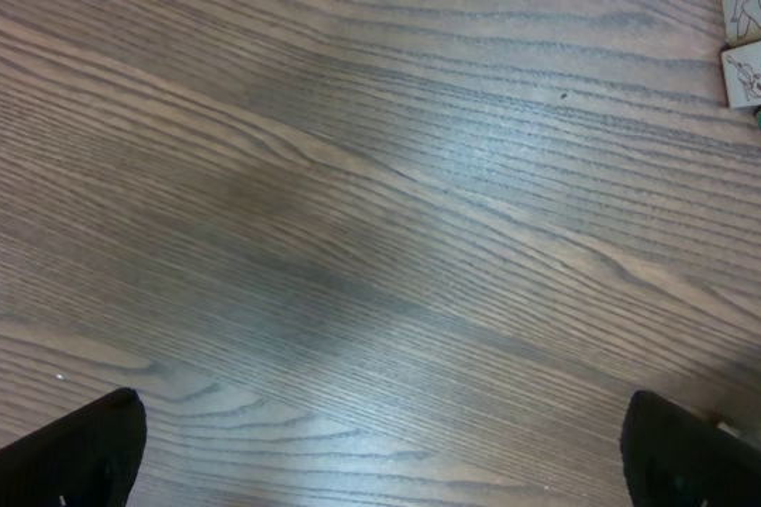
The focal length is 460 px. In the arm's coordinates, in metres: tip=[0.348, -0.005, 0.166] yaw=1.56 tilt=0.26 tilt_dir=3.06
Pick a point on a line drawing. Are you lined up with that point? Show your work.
Line drawing: pixel (756, 83)
Spot straight below the gripper: (369, 254)
Offset right in the picture: about 0.192 m
Offset up in the picture: about 0.094 m
Picture right, in the arm's axes = (cos(yaw), sin(yaw)) = (cos(1.56), sin(1.56)) = (0.011, 1.000)
Picture up, in the arm's axes = (-sin(yaw), cos(yaw)) = (-1.000, 0.011)
Move = offset right * picture right + offset up * picture up = 0.192 * (0.011, 1.000) + 0.094 * (-1.000, 0.011) = (-0.092, 0.193) m
Target = tip + move = (0.348, -0.005) + (-0.092, 0.193) = (0.256, 0.188) m
Distance to move = sqrt((-0.092)^2 + 0.193^2) = 0.214 m
Lined up (within 0.02 m)? 0.214 >= 0.02, so no
